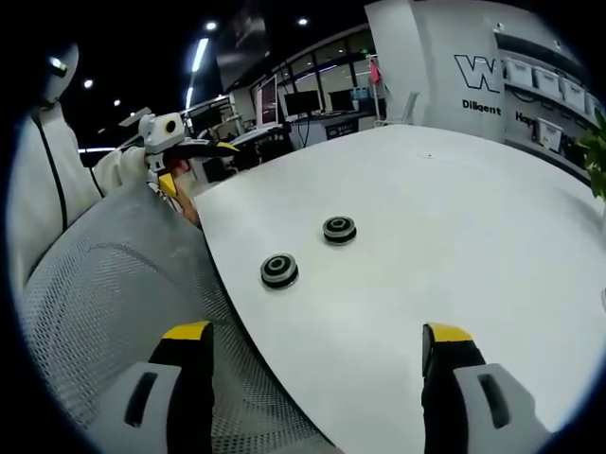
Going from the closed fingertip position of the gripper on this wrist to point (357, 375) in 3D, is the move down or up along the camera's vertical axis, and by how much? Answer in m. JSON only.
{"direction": "down", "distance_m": 0.049}

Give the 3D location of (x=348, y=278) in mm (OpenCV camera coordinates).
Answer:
(39, 49, 208)

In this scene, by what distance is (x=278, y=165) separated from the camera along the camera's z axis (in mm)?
638

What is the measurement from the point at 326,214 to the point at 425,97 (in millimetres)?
2449

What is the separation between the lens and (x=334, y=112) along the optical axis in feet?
8.41

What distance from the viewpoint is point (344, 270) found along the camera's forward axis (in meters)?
0.22

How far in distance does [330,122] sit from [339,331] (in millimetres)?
2323

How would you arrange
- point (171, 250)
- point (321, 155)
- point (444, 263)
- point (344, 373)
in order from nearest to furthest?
point (344, 373) → point (444, 263) → point (171, 250) → point (321, 155)

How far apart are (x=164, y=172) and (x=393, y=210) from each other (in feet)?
1.20

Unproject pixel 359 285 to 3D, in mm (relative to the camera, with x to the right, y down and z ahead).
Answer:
(49, 54, 199)

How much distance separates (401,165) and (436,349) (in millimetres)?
464

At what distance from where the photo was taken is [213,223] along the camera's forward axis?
0.39 m

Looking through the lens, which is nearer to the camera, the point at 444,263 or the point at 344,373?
the point at 344,373

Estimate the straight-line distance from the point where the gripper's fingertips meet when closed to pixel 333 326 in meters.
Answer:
0.05

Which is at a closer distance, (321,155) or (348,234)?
(348,234)

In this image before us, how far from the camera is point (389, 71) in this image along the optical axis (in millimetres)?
1781

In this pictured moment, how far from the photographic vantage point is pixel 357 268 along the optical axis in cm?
21.8

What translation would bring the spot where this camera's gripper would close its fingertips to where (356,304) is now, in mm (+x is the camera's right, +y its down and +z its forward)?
(39, 7, 56)

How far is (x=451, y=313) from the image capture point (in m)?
0.14

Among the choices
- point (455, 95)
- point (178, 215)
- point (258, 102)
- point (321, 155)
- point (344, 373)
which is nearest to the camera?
point (344, 373)

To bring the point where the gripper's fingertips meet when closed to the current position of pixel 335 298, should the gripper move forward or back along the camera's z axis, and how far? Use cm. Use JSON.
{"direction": "forward", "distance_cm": 6.7}

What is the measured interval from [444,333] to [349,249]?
0.565ft

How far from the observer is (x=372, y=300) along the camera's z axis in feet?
0.59

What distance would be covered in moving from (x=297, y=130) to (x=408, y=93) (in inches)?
59.16

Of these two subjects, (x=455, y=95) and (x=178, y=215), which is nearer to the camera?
(x=178, y=215)

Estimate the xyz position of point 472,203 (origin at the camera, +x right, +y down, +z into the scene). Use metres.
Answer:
(0.279, -0.051, 0.264)

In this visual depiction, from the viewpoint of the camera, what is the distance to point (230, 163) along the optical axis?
3.70 m
